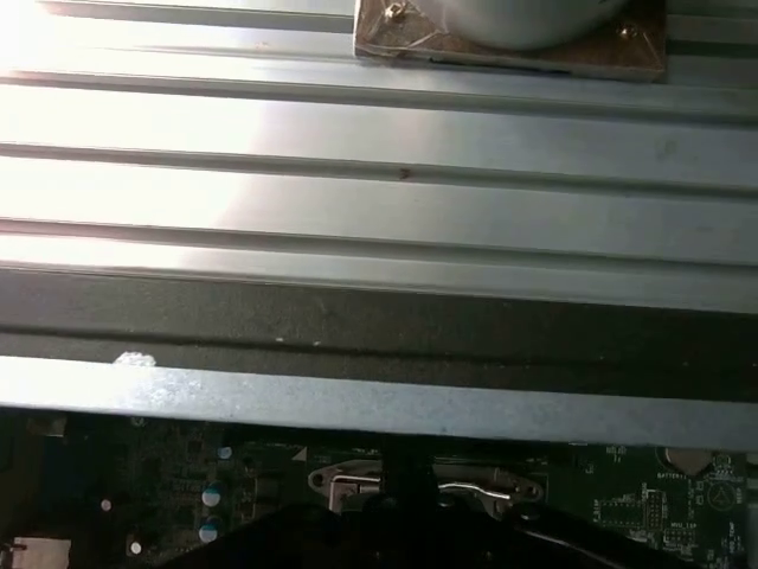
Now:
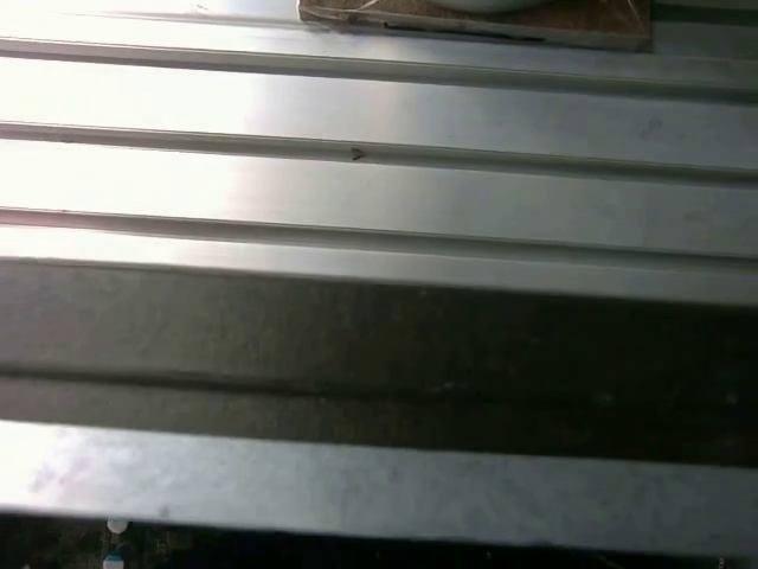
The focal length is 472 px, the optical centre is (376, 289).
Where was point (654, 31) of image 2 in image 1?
[669, 64]
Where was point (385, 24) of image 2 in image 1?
[430, 59]
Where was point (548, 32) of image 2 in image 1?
[575, 66]
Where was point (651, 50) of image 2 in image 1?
[666, 81]
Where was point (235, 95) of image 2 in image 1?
[292, 121]
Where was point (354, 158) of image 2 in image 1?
[401, 177]
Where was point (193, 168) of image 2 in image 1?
[256, 188]
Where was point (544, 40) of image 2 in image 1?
[570, 73]
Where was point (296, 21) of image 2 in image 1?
[350, 57]
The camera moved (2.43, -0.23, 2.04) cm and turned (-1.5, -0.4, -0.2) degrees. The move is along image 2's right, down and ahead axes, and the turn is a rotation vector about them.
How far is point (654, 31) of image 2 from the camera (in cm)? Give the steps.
Same point in image 1: (669, 64)
Lens distortion: small
Without the rotation = (669, 64) rotated by (1.5, 0.4, 0.2) degrees = (678, 49)
Disparity in x = 678 - 654 = 24 px
Pixels from centre = 678 - 376 = 302 px
Depth = (focal length · move right - pixels from centre · move ahead) / disparity = (472 · 2.43 - 302 · 2.04) / 24 = (1146.96 - 616.08) / 24 = 530.88 / 24 = 22.1 cm
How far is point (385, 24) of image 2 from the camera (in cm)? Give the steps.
Same point in image 1: (430, 59)
Lens distortion: small
Without the rotation = (430, 59) rotated by (1.5, 0.4, 0.2) degrees = (435, 44)
Disparity in x = 435 - 385 = 50 px
Pixels from centre = 435 - 376 = 59 px
Depth = (focal length · move right - pixels from centre · move ahead) / disparity = (472 · 2.43 - 59 · 2.04) / 50 = (1146.96 - 120.36) / 50 = 1026.6 / 50 = 20.5 cm
